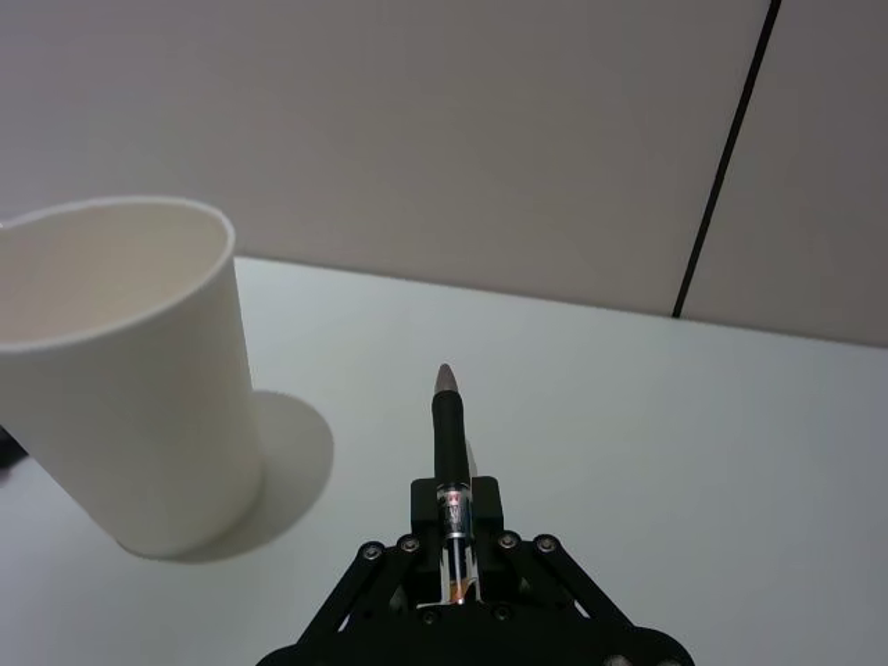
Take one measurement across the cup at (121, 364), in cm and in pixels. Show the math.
Real size ≈ 13.6 cm
Edges: (101, 199), (145, 554)
Apparent size = √((145 - 101)² + (554 - 199)²) = 358 px
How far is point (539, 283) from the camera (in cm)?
33.9
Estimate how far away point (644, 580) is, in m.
0.205
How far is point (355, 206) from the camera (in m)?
0.341
